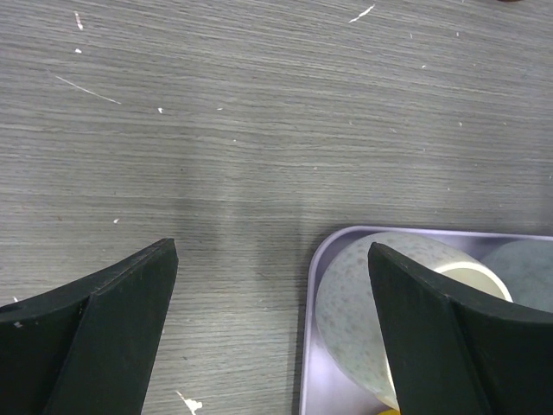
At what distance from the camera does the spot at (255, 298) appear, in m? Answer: 0.225
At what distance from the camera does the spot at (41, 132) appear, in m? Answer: 0.191
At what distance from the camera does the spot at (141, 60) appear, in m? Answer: 0.205
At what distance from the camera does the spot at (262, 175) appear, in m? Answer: 0.225
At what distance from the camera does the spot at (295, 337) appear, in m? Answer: 0.232
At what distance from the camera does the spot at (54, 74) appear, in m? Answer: 0.193
